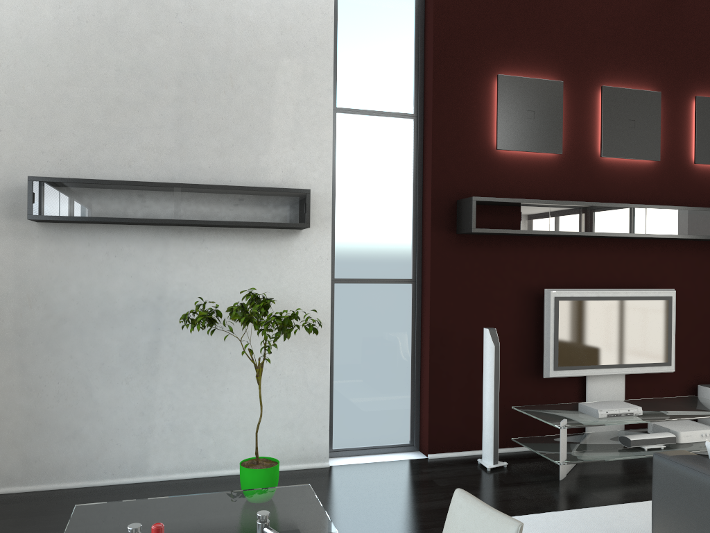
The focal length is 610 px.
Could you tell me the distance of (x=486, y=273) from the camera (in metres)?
5.57

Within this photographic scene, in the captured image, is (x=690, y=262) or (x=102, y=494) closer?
(x=102, y=494)

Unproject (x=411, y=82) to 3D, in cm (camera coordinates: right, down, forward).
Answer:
(51, -167, 559)

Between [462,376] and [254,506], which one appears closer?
[254,506]

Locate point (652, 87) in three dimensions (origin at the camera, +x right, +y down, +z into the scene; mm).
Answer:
(2940, -1769, 6070)

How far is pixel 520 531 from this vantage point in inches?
68.3

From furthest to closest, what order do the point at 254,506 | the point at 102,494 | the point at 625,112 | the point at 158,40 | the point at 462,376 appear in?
the point at 625,112 → the point at 462,376 → the point at 158,40 → the point at 102,494 → the point at 254,506

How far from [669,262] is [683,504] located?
349 centimetres

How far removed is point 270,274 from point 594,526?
117 inches

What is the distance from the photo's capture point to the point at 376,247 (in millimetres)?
5506

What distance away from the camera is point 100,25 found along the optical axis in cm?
466

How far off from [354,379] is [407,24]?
324cm

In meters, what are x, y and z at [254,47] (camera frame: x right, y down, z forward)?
(-0.81, -1.77, 4.98)

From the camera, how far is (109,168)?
4.69 metres

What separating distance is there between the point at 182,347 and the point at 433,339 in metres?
2.14

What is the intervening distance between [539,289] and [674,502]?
2667mm

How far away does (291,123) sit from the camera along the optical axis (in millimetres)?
5073

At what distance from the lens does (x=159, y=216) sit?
4.51m

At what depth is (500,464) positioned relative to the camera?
5.17m

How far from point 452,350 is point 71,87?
375 cm

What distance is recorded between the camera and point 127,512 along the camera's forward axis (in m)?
2.35

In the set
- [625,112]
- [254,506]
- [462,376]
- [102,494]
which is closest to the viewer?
[254,506]

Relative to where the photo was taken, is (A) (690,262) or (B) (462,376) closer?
(B) (462,376)
